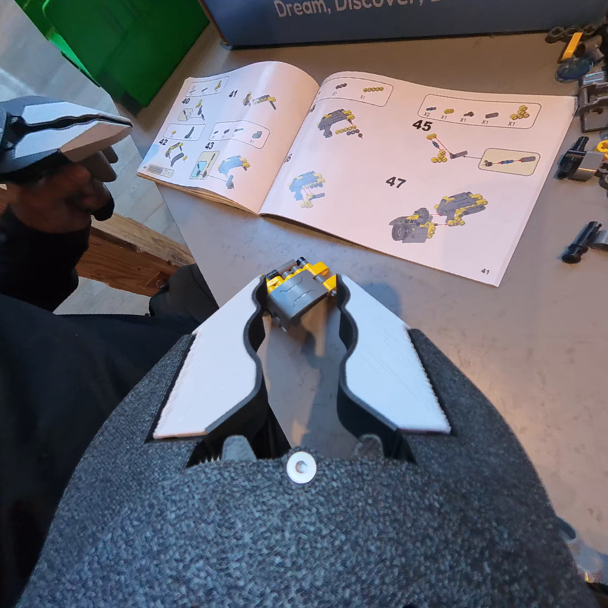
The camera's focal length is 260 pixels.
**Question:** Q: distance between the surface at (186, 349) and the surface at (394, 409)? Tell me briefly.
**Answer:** About 67 mm, straight-line.

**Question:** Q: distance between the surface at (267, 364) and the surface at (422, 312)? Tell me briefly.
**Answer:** About 114 mm, straight-line.

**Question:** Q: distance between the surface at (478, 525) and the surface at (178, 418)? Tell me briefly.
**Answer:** About 66 mm, straight-line.

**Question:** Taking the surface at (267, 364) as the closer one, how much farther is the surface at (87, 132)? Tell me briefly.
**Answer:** Something like 43 mm.

